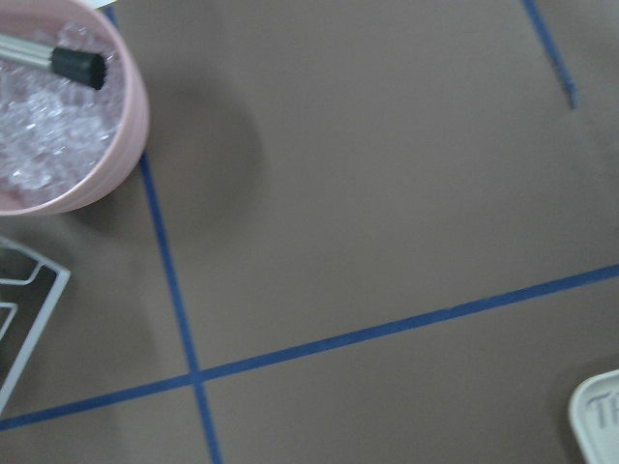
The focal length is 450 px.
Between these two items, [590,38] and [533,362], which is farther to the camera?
[590,38]

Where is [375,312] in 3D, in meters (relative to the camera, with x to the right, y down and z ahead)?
(0.058, 0.069, 0.396)

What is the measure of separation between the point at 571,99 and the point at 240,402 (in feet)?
1.315

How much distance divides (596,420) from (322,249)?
10.31 inches

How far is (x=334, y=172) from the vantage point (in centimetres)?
41.9

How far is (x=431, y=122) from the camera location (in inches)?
16.31

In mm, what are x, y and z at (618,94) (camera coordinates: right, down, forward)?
(274, -125, 397)

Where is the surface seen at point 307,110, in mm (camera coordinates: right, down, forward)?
(-3, -119, 431)

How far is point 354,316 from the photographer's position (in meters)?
0.398

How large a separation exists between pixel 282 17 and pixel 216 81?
92mm

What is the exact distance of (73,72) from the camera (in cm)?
34.1

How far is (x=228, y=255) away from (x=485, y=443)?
273 mm

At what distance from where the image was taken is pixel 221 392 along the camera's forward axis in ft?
1.323

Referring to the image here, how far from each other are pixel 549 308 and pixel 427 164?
0.527 feet

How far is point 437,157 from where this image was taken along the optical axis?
40.9cm

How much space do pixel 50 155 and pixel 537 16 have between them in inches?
18.33

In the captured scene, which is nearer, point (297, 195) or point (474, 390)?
point (474, 390)

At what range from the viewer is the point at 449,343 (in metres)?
0.385

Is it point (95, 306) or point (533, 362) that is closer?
point (533, 362)

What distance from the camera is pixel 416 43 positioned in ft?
1.402

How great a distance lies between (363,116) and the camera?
0.423m
